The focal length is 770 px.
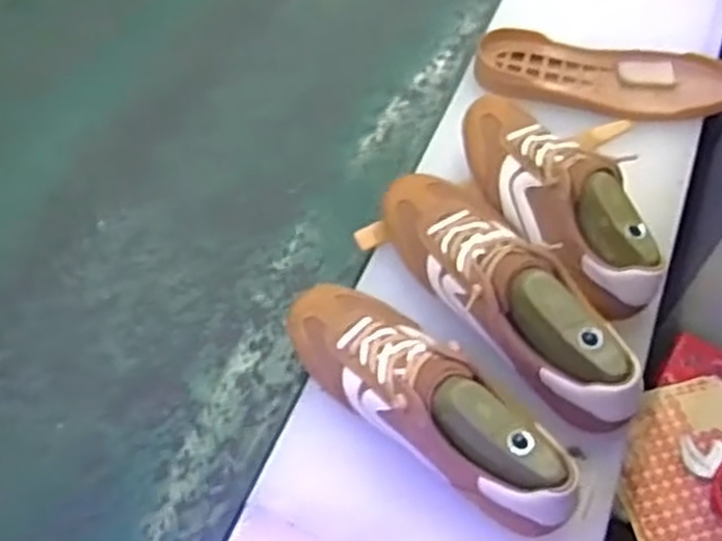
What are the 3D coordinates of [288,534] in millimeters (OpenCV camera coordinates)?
(-54, 191, 584)

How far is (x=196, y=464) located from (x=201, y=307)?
0.520 feet

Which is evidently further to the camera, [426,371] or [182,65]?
[182,65]

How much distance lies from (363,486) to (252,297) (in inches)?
9.11

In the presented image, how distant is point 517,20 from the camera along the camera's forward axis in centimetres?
88.0

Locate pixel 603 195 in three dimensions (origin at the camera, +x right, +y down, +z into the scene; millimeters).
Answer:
(192, -60, 617)

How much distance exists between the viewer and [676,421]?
0.882 meters

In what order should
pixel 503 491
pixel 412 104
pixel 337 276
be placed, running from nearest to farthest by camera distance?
pixel 503 491, pixel 337 276, pixel 412 104

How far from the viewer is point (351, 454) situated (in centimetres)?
60.8

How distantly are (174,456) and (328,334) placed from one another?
0.180 metres

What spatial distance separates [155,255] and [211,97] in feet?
0.789

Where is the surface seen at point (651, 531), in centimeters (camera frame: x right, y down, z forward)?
(29.5, 26.3, 82.7)

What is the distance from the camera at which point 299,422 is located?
628 mm

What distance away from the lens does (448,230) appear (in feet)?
2.138

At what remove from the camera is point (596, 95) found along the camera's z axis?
0.807m

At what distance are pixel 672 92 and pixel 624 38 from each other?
98 millimetres

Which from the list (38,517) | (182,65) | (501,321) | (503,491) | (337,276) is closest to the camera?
(503,491)

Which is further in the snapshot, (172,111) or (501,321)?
(172,111)

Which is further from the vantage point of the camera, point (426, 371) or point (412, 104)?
point (412, 104)

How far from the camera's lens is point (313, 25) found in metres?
1.005

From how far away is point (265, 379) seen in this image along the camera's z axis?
693 millimetres

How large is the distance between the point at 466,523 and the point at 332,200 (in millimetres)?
353

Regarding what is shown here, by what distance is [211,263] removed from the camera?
78.7cm
